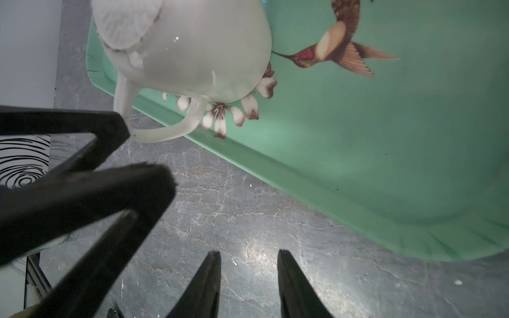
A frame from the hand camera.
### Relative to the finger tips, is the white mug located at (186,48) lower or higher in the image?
higher

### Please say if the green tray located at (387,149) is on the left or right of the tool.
right

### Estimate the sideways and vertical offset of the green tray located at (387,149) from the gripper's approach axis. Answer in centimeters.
8.6 cm to the right; 4.3 cm up

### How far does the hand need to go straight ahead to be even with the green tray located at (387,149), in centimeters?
4.0 cm

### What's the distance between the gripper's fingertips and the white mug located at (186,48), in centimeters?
10.6 cm

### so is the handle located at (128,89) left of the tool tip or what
yes

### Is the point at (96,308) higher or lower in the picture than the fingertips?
lower

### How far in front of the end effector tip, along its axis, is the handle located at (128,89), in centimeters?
4.6 cm

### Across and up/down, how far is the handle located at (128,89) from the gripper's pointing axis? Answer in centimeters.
7.2 cm to the left; 7.5 cm up

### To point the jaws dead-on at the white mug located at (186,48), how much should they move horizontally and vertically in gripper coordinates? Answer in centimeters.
3.1 cm to the left; 9.4 cm up

